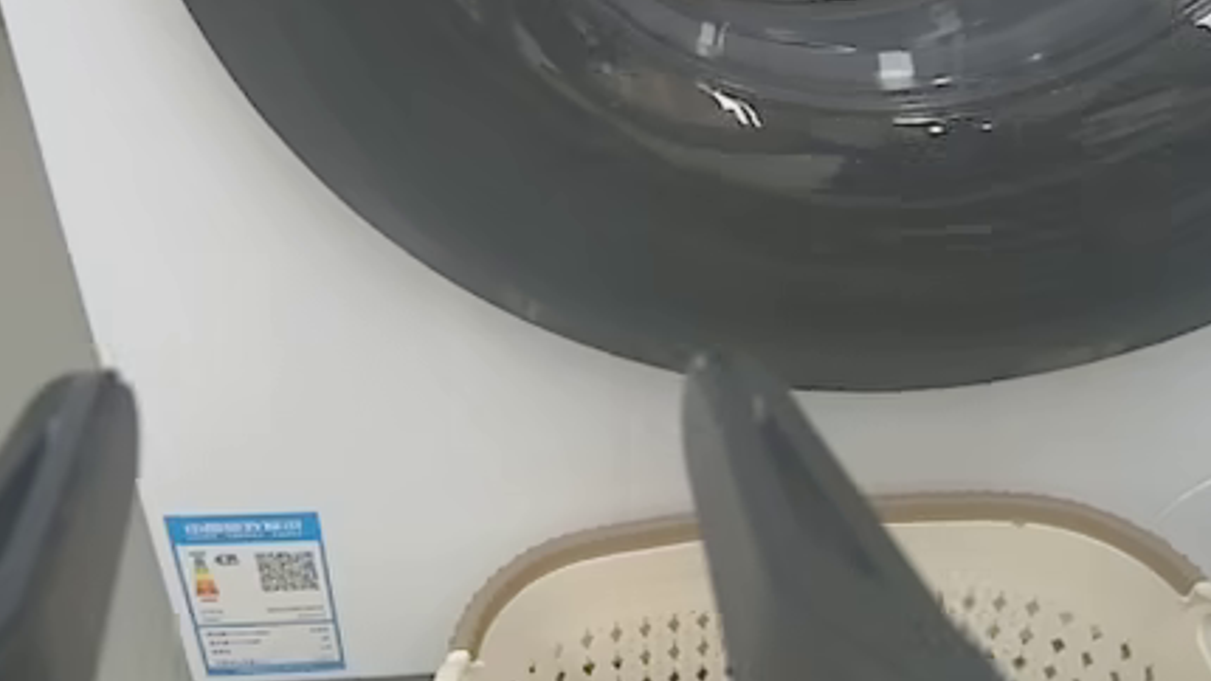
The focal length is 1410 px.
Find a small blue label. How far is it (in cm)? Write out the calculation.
Position in the image: (257, 589)
Opposite edges: (183, 597), (332, 591)
Apparent size = √((332 − 183)² + (597 − 591)²) = 149 px
Real size ≈ 6.5 cm
Distance from the camera = focal length × real size ÷ apparent size = 1410 × 6.5 ÷ 149 = 61.5 cm
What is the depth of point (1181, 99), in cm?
45.1
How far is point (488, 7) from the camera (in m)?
0.44
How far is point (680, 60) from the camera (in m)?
0.48
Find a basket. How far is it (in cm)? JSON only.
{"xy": [581, 673], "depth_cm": 57.4}
